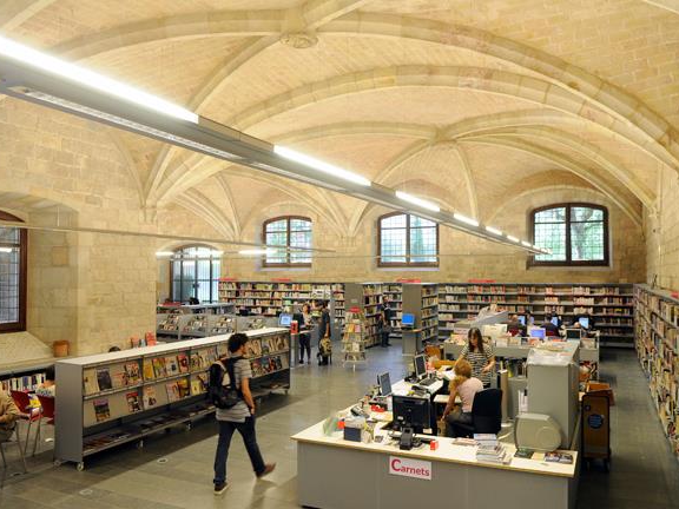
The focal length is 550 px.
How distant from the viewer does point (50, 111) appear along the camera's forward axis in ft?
34.4

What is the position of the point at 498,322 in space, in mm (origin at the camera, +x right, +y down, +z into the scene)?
(3884, 1660, 13348)

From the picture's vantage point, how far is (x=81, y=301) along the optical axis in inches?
434

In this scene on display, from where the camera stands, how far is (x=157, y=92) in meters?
10.3

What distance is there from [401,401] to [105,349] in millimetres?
7901

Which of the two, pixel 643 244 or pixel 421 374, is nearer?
pixel 421 374

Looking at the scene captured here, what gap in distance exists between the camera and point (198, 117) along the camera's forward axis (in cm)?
378

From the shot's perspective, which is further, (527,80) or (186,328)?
(186,328)

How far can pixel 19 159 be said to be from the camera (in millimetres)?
9876

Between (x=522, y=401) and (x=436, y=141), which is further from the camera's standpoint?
(x=436, y=141)

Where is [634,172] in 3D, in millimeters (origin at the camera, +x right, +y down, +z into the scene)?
(6802, -1886, 12488)

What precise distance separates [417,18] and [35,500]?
7.40 metres

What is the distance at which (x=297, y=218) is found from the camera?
22.8m

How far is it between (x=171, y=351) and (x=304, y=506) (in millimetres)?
3447

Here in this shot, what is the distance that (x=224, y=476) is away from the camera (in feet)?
19.3

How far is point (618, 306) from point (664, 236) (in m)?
6.79

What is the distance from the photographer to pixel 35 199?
10.5 meters

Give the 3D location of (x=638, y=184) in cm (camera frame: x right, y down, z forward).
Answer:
(691, -162, 1254)

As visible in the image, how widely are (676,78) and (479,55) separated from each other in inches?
104

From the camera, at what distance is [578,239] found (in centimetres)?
1821

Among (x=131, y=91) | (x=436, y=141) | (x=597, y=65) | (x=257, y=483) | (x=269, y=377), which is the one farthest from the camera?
(x=436, y=141)

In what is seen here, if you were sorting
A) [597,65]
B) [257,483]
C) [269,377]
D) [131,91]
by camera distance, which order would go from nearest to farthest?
[131,91], [257,483], [597,65], [269,377]

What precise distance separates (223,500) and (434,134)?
1061 cm
